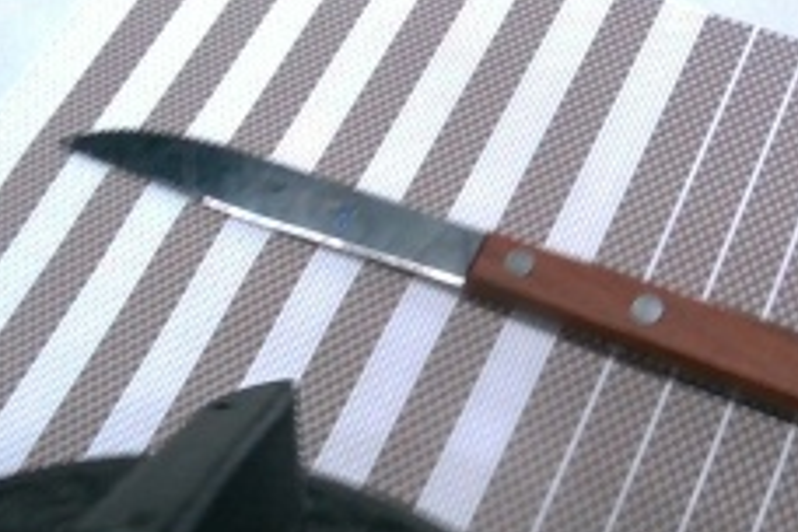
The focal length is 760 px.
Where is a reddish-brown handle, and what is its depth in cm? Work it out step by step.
Position in the image: (792, 372)
Edge pixels: (702, 378), (724, 308)
Apparent size = sqrt((724 - 702)**2 + (378 - 308)**2) = 73 px
True size ~ 1.4 cm
Distance from the camera = focal length * true size / apparent size = 760 * 1.4 / 73 = 14.6 cm
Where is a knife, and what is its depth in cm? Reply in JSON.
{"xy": [726, 348], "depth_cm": 14.6}
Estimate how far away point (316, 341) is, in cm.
16.3
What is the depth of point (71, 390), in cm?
16.3
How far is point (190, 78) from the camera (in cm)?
18.7
